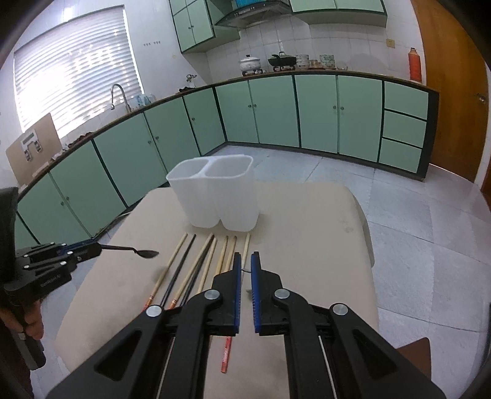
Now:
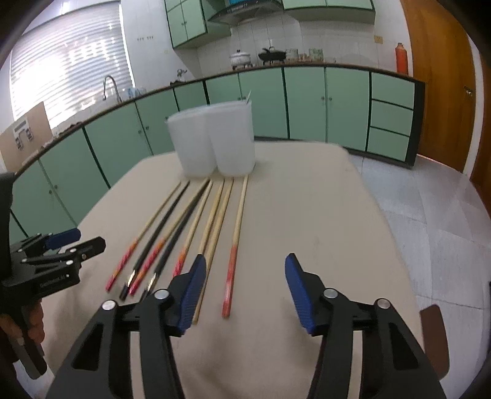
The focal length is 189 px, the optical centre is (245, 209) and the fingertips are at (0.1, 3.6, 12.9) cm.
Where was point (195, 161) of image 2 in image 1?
[199, 215]
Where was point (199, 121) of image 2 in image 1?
[202, 184]
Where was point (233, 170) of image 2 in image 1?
[236, 228]
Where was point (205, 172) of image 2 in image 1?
[209, 225]
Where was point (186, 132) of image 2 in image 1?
[189, 191]
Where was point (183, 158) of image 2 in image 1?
[187, 211]
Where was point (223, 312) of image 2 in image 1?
[221, 370]
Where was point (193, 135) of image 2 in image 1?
[196, 194]
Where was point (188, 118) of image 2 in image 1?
[191, 180]
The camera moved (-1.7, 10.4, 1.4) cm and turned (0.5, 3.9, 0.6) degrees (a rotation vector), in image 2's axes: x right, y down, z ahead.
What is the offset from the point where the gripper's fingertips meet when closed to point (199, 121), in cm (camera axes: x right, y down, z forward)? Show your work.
Same point in image 1: (202, 184)
Lens distortion: too large to triangulate
Estimated depth ~ 27.3 cm
Right of the camera ~ -7.5 cm
Down from the camera ~ -14.0 cm
Offset = (right, down, depth) - fingertips = (-7.5, -14.0, 27.3) - (0.1, 3.6, 12.9) = (-7.6, -17.6, 14.4) cm
Between the fingers? no
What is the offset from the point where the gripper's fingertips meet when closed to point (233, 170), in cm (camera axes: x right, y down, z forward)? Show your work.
Same point in image 1: (236, 228)
Lens distortion: small
With the camera's turn undone = (236, 228) rotated by (-0.5, -3.9, -0.6) degrees = (223, 230)
Disparity in y = 230 - 170 = 60 px
Pixels from centre = 230 - 209 = 21 px
Depth = (focal length * move down - pixels from centre * move ahead) / disparity = (189 * 10.4 - 21 * 1.4) / 60 = (1965.6 - 29.4) / 60 = 1936.2 / 60 = 32.3 cm
Right of the camera = (x - centre x) * depth / focal length = (233 - 245) * 32.3 / 189 = -2.1 cm
Down from the camera = (y - centre y) * depth / focal length = (170 - 209) * 32.3 / 189 = -6.7 cm
Offset = (right, down, depth) - fingertips = (-2.1, -6.7, 32.3) - (0.1, 3.6, 12.9) = (-2.2, -10.3, 19.4) cm
Between the fingers? no
